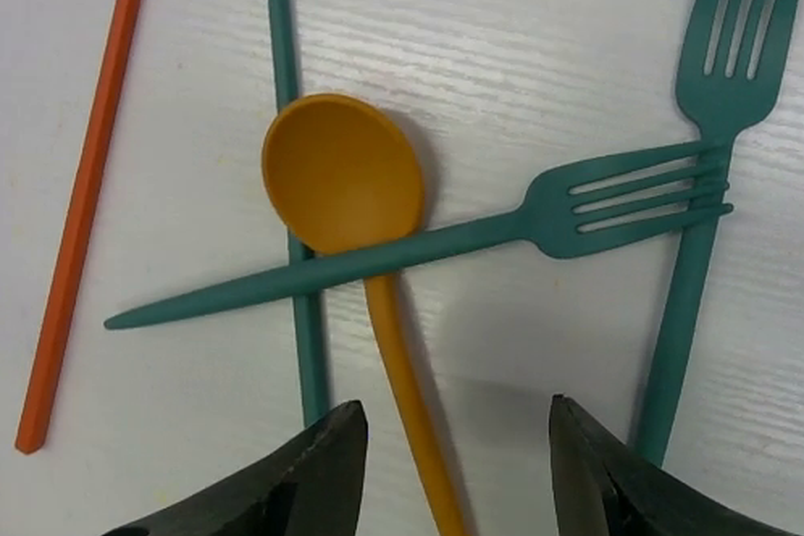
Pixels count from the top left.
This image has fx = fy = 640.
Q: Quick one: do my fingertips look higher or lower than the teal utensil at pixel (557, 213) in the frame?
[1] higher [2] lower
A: [2]
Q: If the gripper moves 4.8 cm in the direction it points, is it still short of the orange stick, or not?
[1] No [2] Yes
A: [1]
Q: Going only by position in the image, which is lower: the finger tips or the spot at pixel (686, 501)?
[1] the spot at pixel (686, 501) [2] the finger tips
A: [1]
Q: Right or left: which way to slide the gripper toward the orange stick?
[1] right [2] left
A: [2]
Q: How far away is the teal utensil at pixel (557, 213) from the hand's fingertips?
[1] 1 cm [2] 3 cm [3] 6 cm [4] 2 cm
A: [3]
